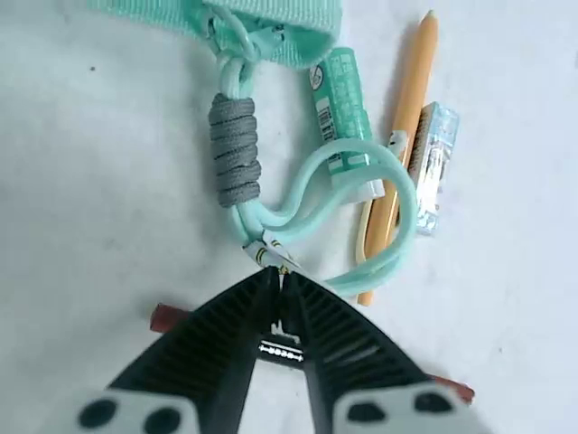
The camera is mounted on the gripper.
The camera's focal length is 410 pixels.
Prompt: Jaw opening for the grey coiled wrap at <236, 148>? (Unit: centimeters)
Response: 1.5 cm

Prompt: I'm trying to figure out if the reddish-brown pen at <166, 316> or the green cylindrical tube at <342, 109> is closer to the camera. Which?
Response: the reddish-brown pen

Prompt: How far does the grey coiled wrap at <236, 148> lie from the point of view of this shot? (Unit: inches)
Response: 5.0 in

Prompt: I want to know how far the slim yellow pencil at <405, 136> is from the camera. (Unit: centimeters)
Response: 17.3 cm

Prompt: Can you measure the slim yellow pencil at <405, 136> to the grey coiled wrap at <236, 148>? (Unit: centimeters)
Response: 8.1 cm

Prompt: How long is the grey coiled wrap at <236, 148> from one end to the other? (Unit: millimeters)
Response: 33 mm

